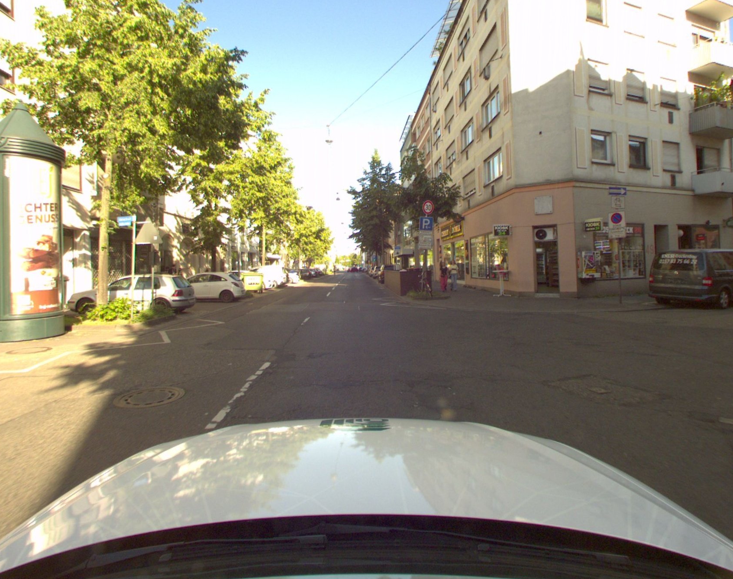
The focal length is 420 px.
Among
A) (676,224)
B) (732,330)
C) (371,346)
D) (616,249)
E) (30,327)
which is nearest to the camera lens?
(371,346)

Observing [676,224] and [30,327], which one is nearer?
[30,327]

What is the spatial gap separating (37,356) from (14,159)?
4.36 meters

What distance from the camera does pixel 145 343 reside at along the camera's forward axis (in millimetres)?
9372

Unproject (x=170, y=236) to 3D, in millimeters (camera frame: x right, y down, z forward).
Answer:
(-13435, -3622, 27977)

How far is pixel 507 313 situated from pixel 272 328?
780 cm

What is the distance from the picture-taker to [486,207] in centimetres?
2113

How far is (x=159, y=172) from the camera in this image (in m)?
10.3

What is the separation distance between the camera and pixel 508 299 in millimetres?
17502

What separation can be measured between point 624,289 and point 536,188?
553cm

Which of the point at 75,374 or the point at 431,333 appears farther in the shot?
the point at 431,333

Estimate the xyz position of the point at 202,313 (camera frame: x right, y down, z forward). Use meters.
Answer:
(-6.30, 0.86, 15.93)

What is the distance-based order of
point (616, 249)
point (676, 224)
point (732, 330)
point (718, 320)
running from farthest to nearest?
point (676, 224)
point (616, 249)
point (718, 320)
point (732, 330)

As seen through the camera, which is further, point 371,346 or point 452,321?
point 452,321

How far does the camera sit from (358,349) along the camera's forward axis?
8.06 meters

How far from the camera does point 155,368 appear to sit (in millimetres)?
6540

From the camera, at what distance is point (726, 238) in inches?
818

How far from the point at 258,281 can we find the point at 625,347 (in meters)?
21.9

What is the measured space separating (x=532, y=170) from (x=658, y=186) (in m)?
6.13

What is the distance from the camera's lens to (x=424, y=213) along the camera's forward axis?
1855 cm

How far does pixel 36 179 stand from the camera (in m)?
8.95

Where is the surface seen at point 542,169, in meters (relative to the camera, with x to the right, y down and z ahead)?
(7.05, -4.77, 16.90)

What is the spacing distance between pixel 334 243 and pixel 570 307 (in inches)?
2585
